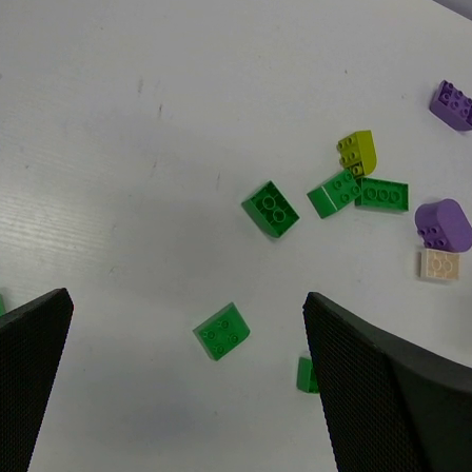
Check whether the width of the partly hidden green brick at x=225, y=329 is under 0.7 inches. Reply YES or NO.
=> NO
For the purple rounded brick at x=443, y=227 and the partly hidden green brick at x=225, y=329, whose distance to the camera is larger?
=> the purple rounded brick
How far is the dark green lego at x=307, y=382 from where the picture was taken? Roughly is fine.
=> approx. 16 inches
